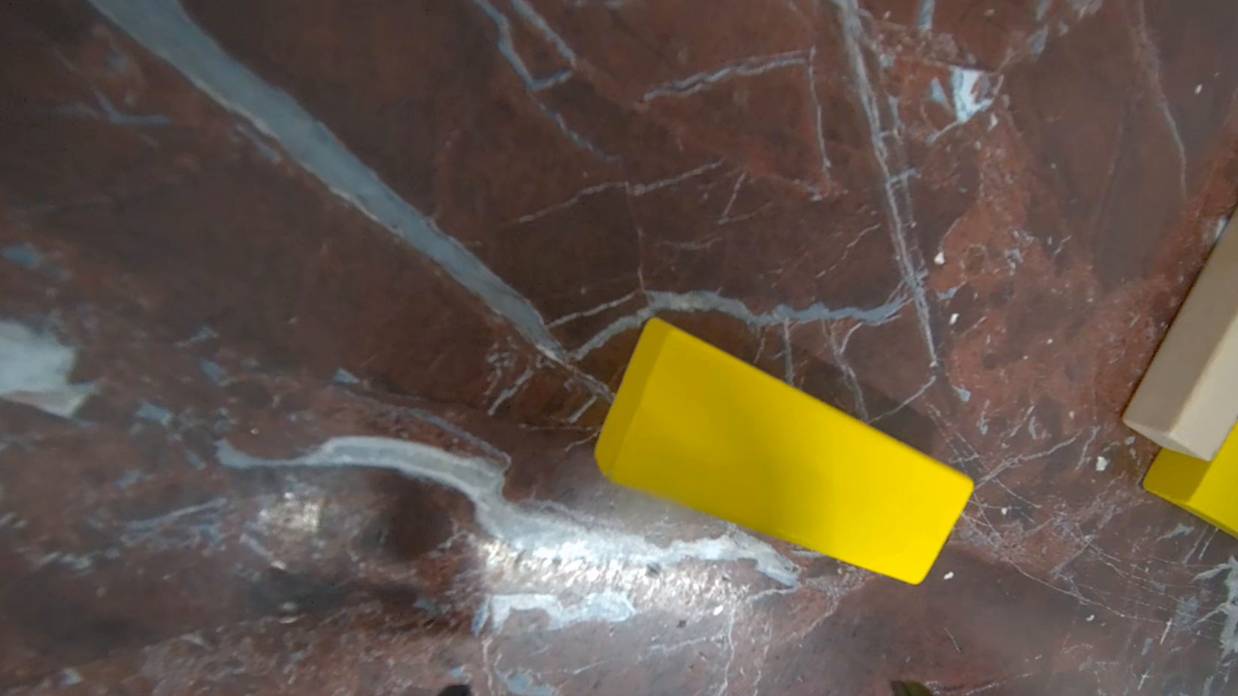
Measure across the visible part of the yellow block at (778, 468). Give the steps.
Physical span ≈ 2.9 cm
Endpoints: (749, 527), (814, 398)
Apparent span = √((814 - 749)² + (527 - 398)²) = 144 px
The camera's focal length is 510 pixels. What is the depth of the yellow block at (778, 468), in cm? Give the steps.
Depth = focal length · physical span / apparent span = 510 · 2.9 / 144 = 10.3 cm
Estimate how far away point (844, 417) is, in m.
0.107
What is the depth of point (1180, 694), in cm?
24.1
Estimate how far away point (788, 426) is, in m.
0.103
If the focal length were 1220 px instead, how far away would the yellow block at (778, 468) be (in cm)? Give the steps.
Depth = focal length · physical span / apparent span = 1220 · 2.9 / 144 = 24.6 cm
